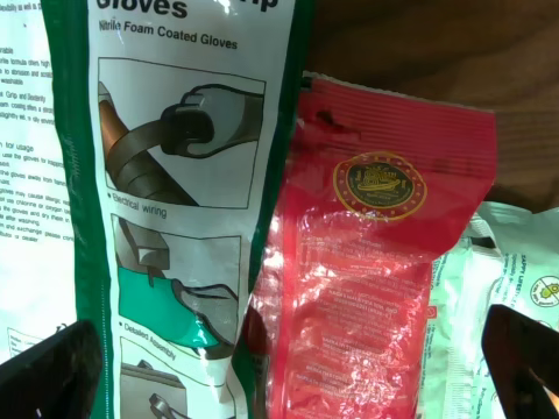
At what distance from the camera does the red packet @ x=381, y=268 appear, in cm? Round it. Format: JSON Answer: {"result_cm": 12}
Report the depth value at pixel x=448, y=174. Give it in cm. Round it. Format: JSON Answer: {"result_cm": 12}
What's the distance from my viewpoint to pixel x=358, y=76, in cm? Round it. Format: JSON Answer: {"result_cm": 15}
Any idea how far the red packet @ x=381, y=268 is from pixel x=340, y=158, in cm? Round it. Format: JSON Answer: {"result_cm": 4}
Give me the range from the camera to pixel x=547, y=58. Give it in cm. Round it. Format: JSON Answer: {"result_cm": 15}
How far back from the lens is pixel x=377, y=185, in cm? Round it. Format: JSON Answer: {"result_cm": 12}
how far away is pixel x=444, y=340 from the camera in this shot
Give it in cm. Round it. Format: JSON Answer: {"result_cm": 16}
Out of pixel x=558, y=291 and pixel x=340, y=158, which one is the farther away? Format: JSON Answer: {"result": "pixel x=558, y=291"}
